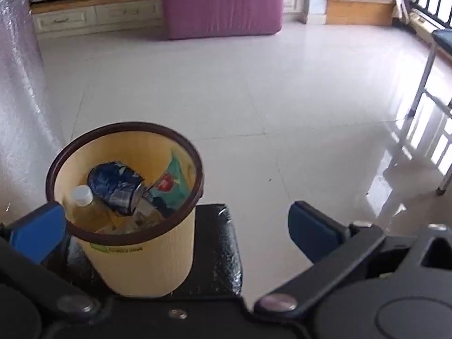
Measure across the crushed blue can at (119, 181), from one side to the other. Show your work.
Physical span ≈ 7.7 cm
Edge pixels: (103, 202), (130, 168)
Span in the image = √((130 - 103)² + (202 - 168)²) = 43 px
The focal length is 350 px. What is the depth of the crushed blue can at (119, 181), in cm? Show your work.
Depth = focal length · physical span / span in the image = 350 · 7.7 / 43 = 62.7 cm
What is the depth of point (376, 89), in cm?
160.7
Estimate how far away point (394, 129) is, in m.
1.346
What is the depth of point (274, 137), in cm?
136.1
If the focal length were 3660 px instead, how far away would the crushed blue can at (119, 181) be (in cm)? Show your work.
Depth = focal length · physical span / span in the image = 3660 · 7.7 / 43 = 655.4 cm
